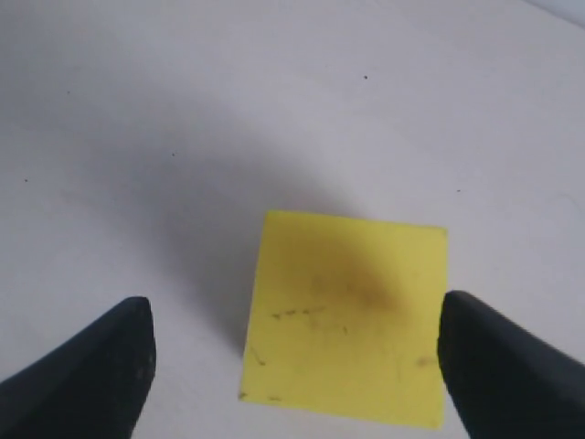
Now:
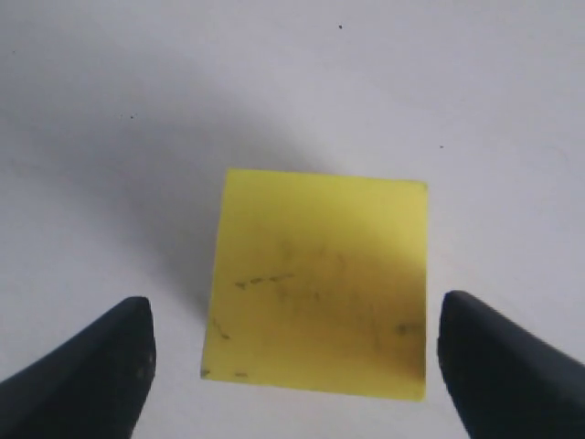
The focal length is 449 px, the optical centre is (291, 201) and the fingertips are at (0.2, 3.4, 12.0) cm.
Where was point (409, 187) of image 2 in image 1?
[430, 232]
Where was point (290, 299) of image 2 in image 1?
[320, 331]
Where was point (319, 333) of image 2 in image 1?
[346, 363]
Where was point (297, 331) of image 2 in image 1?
[326, 360]
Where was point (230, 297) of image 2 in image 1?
[267, 327]
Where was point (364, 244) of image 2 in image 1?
[388, 283]
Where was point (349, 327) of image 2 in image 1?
[373, 359]
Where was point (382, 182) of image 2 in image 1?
[406, 227]
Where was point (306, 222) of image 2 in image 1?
[336, 261]
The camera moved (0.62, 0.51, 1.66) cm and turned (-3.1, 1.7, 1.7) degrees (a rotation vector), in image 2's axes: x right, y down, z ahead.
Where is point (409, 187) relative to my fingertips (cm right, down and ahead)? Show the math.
Same point in image 1: (430, 232)
Lens distortion: small
Without the rotation = (430, 232) rotated by (3.1, -1.7, -1.7) degrees = (416, 204)
Disparity in y = 204 - 187 = 17 px
Pixels from centre = 204 - 201 = 3 px
Depth = (focal length * move down - pixels from centre * move ahead) / disparity = (449 * 0.51 - 3 * 1.66) / 17 = (228.99 - 4.98) / 17 = 224.01 / 17 = 13.2 cm
Right of the camera = (x - centre x) * depth / focal length = (409 - 291) * 13.2 / 449 = 3.5 cm
Down from the camera = (y - centre y) * depth / focal length = (187 - 201) * 13.2 / 449 = -0.4 cm
Offset = (right, down, depth) - fingertips = (3.5, -0.4, 13.2) - (0.2, 3.4, 12.0) = (3.3, -3.8, 1.2) cm
Would the fingertips close on that exact spot? no
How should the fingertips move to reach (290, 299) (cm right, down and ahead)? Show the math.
Same point in image 1: (320, 331)
Lens distortion: small
Without the rotation = (320, 331) rotated by (3.1, -1.7, -1.7) degrees = (310, 304)
Disparity in x = 310 - 290 = 20 px
Pixels from centre = 310 - 291 = 19 px
Depth = (focal length * move right - pixels from centre * move ahead) / disparity = (449 * 0.62 - 19 * 1.66) / 20 = (278.38 - 31.54) / 20 = 246.84 / 20 = 12.3 cm
Right of the camera = (x - centre x) * depth / focal length = (290 - 291) * 12.3 / 449 = 0.0 cm
Down from the camera = (y - centre y) * depth / focal length = (299 - 201) * 12.3 / 449 = 2.7 cm
Offset = (right, down, depth) - fingertips = (0.0, 2.7, 12.3) - (0.2, 3.4, 12.0) = (-0.2, -0.7, 0.3) cm
Would the fingertips close on that exact spot? maybe
